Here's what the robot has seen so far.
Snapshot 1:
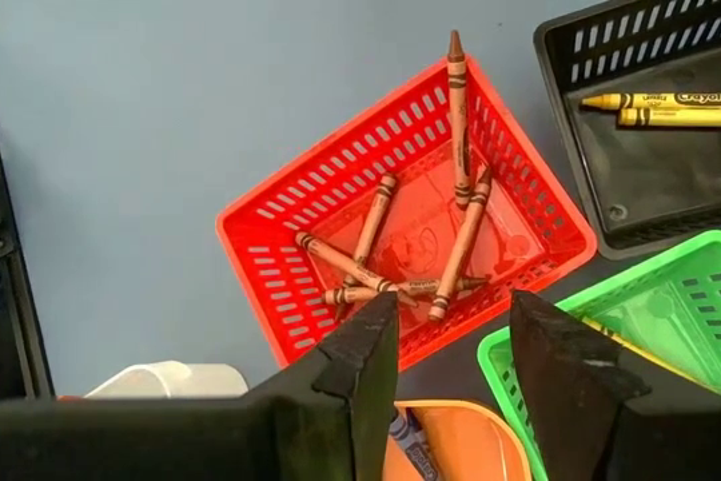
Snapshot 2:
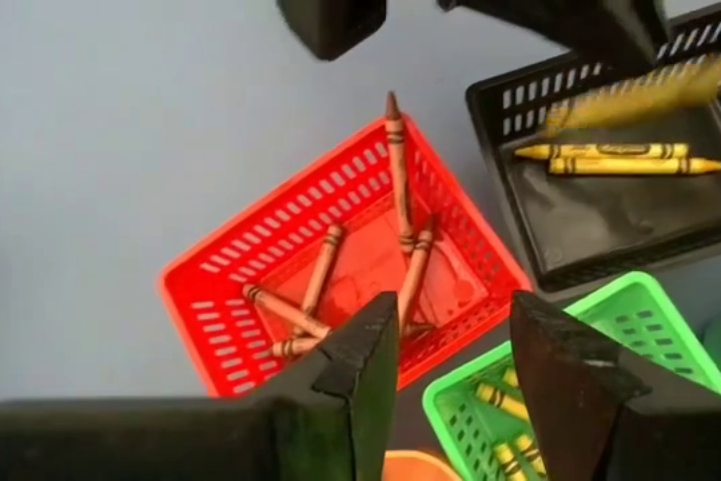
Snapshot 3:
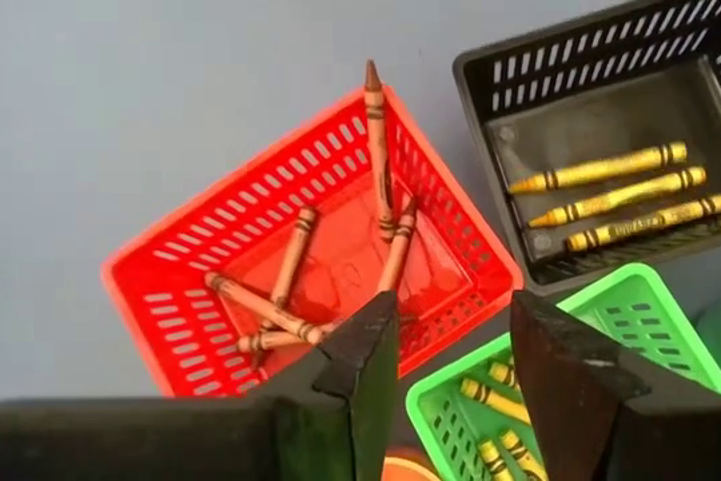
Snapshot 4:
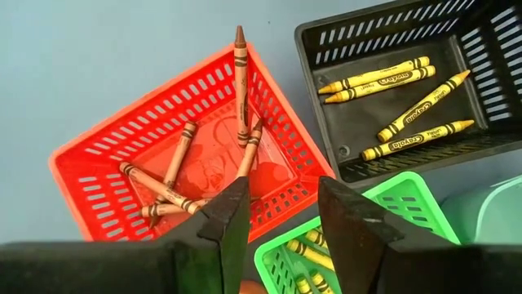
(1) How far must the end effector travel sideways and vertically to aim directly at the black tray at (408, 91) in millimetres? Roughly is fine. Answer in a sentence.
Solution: The sideways and vertical offset from the gripper's axis to the black tray at (408, 91) is 113 mm right and 21 mm up.
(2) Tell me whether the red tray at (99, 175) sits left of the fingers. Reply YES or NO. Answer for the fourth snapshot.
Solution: YES
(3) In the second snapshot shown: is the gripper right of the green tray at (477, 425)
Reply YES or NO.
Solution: NO
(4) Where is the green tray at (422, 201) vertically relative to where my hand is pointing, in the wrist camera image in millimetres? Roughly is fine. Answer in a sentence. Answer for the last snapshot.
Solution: The up/down move of the end effector in its own frame that lines it up with the green tray at (422, 201) is 32 mm down.
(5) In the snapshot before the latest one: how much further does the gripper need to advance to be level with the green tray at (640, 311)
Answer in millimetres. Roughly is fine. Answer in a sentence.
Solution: The approach depth from the fingertips to the green tray at (640, 311) is about 68 mm.
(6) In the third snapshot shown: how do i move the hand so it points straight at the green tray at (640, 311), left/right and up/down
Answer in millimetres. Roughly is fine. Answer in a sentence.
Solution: The lateral and vertical move bringing the gripper in line with the green tray at (640, 311) is 88 mm right and 40 mm down.
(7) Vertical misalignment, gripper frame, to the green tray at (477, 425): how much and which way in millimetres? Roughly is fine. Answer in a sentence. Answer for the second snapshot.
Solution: For the arm to point straight at the green tray at (477, 425), its up/down shift in the gripper's own frame is 114 mm down.
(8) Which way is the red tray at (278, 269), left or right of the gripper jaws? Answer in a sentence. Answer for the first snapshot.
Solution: To center on the red tray at (278, 269), the arm must translate left.
